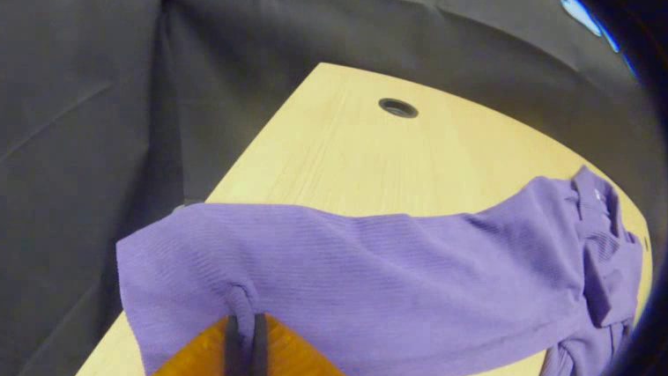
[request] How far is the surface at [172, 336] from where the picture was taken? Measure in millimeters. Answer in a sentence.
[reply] The surface at [172, 336] is at a depth of 112 millimeters.
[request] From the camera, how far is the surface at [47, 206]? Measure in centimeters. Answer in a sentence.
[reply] The surface at [47, 206] appears at a camera distance of 35.0 centimeters.
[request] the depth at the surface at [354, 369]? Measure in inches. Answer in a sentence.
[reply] The distance between the lens and the surface at [354, 369] is 4.9 inches.
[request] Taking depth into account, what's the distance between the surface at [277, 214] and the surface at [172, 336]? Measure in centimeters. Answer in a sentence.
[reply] The real-world distance between the surface at [277, 214] and the surface at [172, 336] is approximately 10.9 centimeters.
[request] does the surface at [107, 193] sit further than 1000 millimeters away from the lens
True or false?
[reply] False
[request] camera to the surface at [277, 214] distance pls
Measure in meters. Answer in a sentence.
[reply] From the viewpoint of this photo, the surface at [277, 214] is 0.182 meters away.
